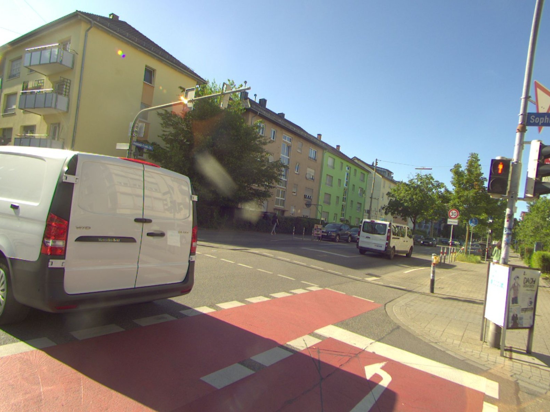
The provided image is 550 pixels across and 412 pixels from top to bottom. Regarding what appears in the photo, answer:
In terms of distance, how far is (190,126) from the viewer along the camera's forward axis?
22.7 m

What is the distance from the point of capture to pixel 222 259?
10.2m

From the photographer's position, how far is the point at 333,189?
53.6 m

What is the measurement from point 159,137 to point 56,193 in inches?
811

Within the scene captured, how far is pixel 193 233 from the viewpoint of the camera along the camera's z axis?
422 centimetres

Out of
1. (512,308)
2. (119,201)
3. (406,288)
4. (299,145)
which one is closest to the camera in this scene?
(119,201)

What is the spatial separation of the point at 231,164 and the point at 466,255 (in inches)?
704

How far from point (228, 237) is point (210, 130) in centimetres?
719

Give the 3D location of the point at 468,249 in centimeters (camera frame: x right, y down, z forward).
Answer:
(1642, 355, 2796)

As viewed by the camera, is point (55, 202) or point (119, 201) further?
point (119, 201)

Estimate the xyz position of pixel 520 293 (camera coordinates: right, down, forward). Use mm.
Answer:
(3617, 1243, 4786)

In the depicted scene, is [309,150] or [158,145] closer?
[158,145]

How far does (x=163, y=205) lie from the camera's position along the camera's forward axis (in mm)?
3863

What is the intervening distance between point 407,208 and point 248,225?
1449 inches

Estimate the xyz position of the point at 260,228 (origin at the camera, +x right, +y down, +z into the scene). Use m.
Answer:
(-1.15, 1.72, 27.34)

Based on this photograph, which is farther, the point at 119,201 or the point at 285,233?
the point at 285,233

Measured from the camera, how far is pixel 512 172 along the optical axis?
17.4 ft

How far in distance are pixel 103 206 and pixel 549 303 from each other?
37.0ft

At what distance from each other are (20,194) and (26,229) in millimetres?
511

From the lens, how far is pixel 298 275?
30.6 feet

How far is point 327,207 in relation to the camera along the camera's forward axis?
5219cm

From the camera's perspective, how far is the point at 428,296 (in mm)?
8924

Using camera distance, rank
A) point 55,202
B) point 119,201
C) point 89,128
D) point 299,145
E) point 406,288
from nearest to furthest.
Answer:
point 55,202 → point 119,201 → point 406,288 → point 89,128 → point 299,145
